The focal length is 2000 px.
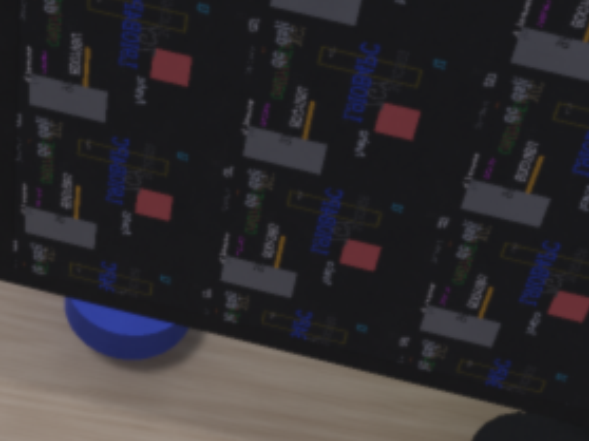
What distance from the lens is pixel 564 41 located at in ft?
1.738

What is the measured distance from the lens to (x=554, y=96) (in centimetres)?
54.7

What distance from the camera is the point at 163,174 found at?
1.996 feet

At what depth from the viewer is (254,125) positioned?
1.908 ft

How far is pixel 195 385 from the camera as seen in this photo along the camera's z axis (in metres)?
0.827

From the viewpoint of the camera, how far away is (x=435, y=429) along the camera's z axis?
830mm

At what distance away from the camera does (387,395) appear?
2.746 ft
